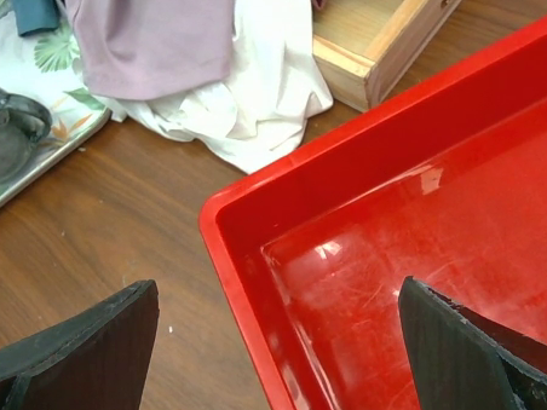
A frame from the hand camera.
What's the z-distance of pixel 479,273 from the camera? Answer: approx. 326 millimetres
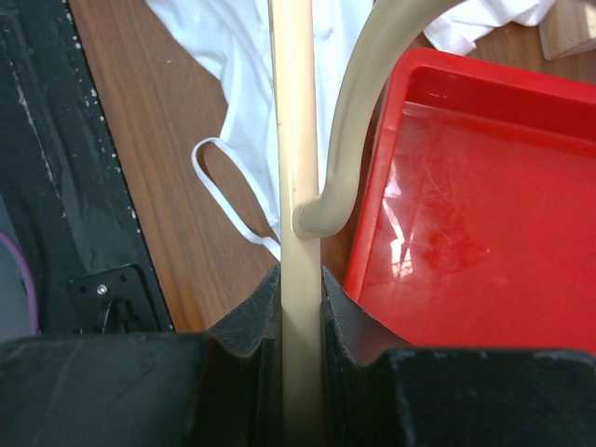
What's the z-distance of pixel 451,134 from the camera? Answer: approx. 332 millimetres
